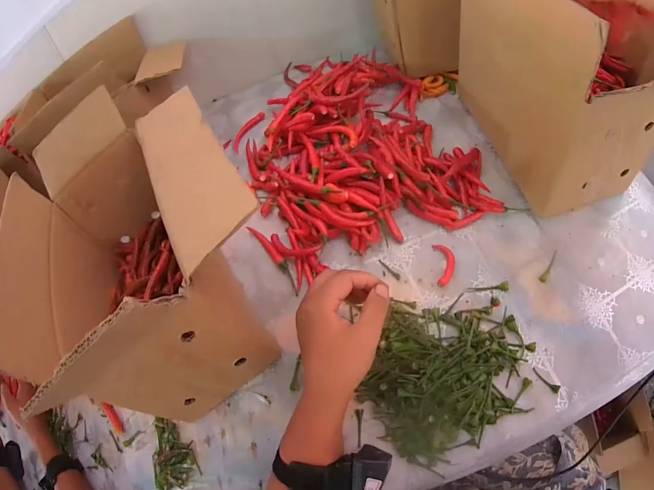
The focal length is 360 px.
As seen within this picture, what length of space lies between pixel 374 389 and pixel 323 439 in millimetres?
90

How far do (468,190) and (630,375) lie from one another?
294mm

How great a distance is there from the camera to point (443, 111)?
0.506 meters

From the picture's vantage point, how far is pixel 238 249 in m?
0.478

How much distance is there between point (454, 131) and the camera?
47.8 cm

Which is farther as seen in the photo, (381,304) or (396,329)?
(396,329)

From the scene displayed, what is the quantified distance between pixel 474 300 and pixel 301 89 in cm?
41.1

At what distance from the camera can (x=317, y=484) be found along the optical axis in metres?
0.263

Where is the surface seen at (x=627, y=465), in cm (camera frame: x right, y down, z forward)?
(79.0, 65.6, 61.6)

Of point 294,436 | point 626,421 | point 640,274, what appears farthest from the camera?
point 626,421

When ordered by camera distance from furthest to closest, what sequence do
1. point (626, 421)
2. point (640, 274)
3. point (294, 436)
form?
point (626, 421) → point (640, 274) → point (294, 436)

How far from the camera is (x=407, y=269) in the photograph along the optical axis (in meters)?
0.400

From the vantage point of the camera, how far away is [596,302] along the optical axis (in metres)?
0.312

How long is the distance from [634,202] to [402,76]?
410mm

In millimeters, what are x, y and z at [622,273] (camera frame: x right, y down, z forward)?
(335, 36, 316)

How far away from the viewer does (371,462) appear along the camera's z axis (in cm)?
26.7

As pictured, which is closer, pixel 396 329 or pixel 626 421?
pixel 396 329

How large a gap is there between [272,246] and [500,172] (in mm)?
308

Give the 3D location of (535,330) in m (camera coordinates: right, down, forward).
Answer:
(0.211, 0.092, 0.323)

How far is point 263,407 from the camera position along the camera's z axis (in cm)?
36.5

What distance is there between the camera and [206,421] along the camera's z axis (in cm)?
37.4

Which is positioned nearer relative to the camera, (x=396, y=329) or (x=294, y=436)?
(x=294, y=436)

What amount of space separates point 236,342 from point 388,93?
44.6cm
